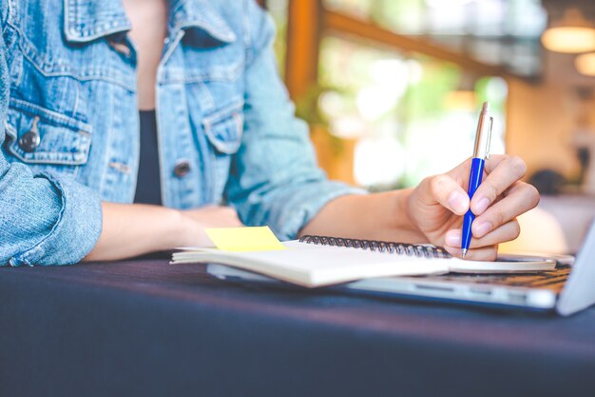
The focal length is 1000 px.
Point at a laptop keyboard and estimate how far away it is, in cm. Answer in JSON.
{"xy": [513, 278], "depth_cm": 78.4}
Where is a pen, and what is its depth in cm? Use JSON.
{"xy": [476, 170], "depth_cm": 94.6}
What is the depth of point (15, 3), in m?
1.107
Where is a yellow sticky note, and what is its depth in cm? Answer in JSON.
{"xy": [244, 239], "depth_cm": 84.4}
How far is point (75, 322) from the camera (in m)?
0.760
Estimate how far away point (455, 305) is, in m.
0.727
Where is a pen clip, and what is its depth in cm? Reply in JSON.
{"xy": [489, 138], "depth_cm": 97.2}
